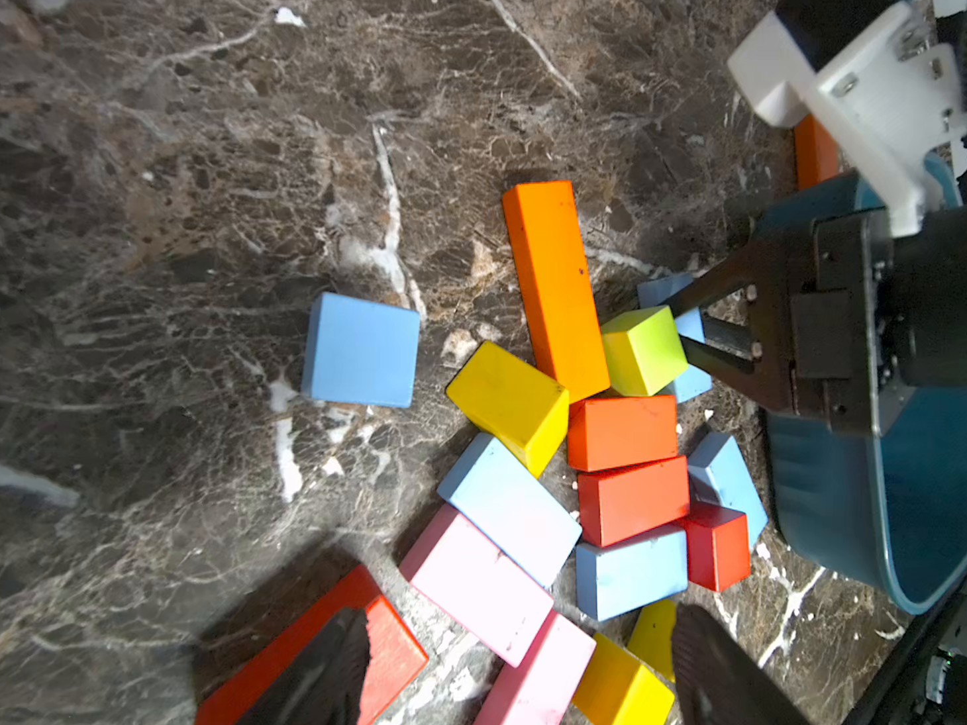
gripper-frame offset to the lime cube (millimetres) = right: 56, up: 8, forward: 114
